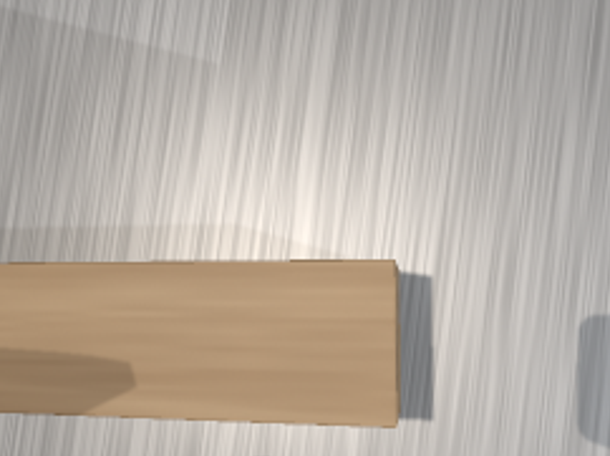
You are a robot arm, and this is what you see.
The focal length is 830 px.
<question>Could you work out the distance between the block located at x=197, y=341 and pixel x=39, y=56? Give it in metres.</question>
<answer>In the real scene, the block located at x=197, y=341 and pixel x=39, y=56 are separated by 0.136 meters, point to point.</answer>
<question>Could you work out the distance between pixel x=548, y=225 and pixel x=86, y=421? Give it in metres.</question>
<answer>In the real scene, pixel x=548, y=225 and pixel x=86, y=421 are separated by 0.163 meters, point to point.</answer>
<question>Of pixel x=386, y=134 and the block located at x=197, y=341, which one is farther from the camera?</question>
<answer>From the camera's viewpoint, the farther of the block located at x=197, y=341 and pixel x=386, y=134 is pixel x=386, y=134.</answer>
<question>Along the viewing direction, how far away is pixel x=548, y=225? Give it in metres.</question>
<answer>Pixel x=548, y=225 appears at a camera distance of 0.264 meters.</answer>
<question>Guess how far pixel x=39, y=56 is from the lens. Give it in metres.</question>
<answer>The z-distance from the camera to pixel x=39, y=56 is 0.294 meters.</answer>
